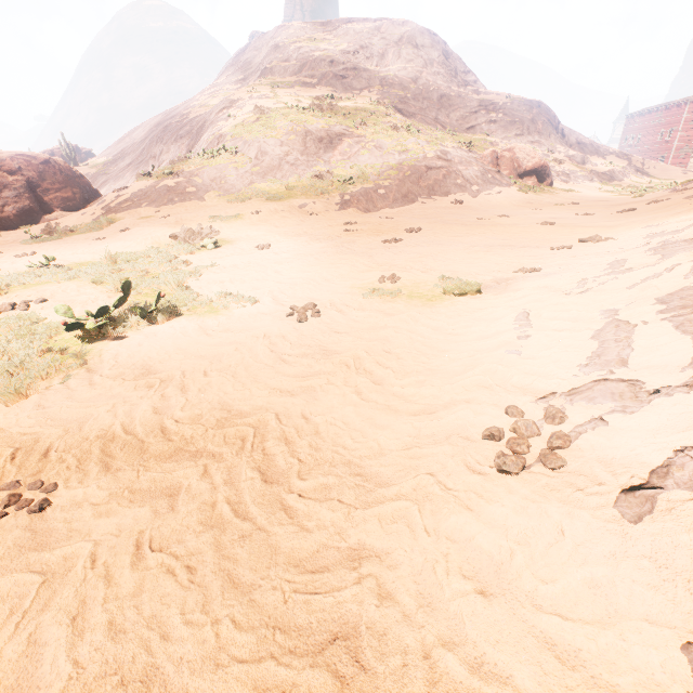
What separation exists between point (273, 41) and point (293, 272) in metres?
65.1

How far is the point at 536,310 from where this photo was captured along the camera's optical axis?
4.04 m

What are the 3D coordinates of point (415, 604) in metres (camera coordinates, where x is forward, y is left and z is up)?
(1.56, -0.31, -1.16)

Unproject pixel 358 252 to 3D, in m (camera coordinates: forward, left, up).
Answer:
(9.16, -0.33, 2.48)

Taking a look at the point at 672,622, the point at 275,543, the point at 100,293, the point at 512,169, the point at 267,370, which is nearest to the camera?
the point at 672,622

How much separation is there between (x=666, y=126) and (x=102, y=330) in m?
89.5

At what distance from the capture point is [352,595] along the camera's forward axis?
1.64 meters

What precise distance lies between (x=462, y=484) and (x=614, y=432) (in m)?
0.90

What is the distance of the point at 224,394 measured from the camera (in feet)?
10.8

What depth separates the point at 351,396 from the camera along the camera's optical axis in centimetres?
314

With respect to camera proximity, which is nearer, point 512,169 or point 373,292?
point 373,292

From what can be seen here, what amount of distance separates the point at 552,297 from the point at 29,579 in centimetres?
519

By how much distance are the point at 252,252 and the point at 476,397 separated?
27.5 feet

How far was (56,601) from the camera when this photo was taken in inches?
65.5

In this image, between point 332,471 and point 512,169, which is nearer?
point 332,471

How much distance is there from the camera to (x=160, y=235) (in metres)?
11.3

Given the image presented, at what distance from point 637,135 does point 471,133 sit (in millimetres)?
54050

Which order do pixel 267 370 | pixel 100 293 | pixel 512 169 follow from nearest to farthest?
pixel 267 370, pixel 100 293, pixel 512 169

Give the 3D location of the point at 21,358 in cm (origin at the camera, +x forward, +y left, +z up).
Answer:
(388, 364, -14)

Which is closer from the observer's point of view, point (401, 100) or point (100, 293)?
point (100, 293)

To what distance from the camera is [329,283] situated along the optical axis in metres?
6.65

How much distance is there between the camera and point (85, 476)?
2.42 meters

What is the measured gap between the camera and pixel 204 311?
17.8 ft
